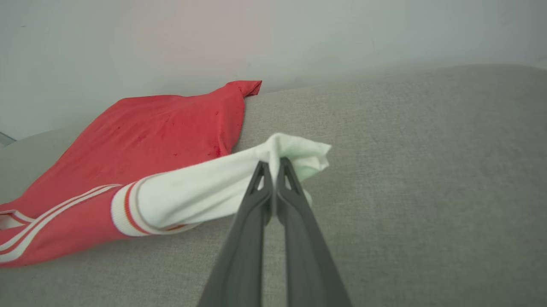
Q1. Give the depth of the point at column 128, row 63 relative to the camera.
A. 41 cm
B. 65 cm
A1. A.

Q2. Which is closest to the camera between the pale wall at column 213, row 38 and the bunched white cloth at column 205, row 195?
A. the pale wall
B. the bunched white cloth
A2. B.

Q3. quick check: the point at column 354, row 33 or the point at column 332, row 70 closer to cam?
A. the point at column 354, row 33
B. the point at column 332, row 70
A3. A.

